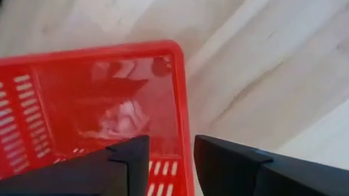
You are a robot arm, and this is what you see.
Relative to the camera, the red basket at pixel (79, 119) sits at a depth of 0.209 m.
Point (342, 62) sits 0.171 m from the camera.
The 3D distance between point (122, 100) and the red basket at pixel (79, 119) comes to 0.045 m.
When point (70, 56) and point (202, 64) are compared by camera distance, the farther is point (202, 64).
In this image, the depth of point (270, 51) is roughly 0.175 m.
